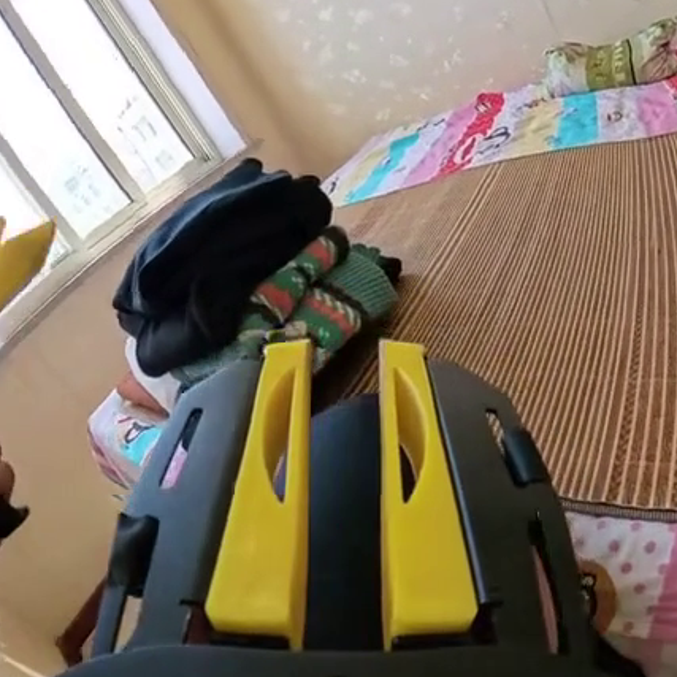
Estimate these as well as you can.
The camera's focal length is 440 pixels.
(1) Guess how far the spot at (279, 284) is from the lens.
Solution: 65.7 centimeters
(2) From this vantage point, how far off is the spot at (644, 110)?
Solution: 96.8 centimeters
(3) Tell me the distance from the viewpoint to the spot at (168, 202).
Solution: 188.5 centimeters
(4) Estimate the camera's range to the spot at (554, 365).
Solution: 50.1 centimeters
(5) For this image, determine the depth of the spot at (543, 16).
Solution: 136.2 centimeters
